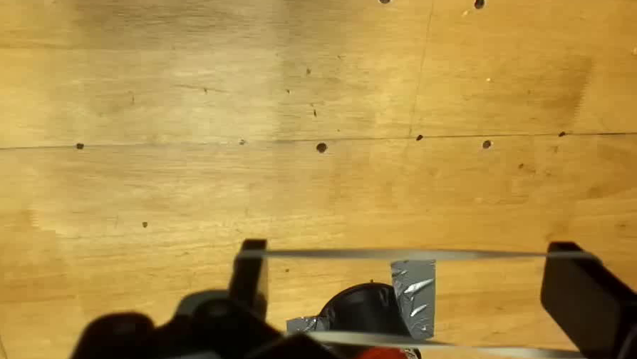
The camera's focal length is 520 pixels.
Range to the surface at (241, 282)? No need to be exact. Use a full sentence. Seen from the camera, the surface at (241, 282) lies at a depth of 13 centimetres.
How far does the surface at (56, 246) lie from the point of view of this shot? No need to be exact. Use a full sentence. The camera is separated from the surface at (56, 246) by 45 centimetres.
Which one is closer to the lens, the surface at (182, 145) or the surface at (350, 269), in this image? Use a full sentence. Of the two, the surface at (182, 145) and the surface at (350, 269), the one nearest the camera is the surface at (182, 145).
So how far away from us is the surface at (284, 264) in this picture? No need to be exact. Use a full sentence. The distance between the lens and the surface at (284, 264) is 51 centimetres.
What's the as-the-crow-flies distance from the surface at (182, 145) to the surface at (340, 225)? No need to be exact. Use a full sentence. The distance from the surface at (182, 145) to the surface at (340, 225) is 17 centimetres.
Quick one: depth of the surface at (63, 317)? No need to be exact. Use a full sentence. The range from the camera to the surface at (63, 317) is 49 centimetres.
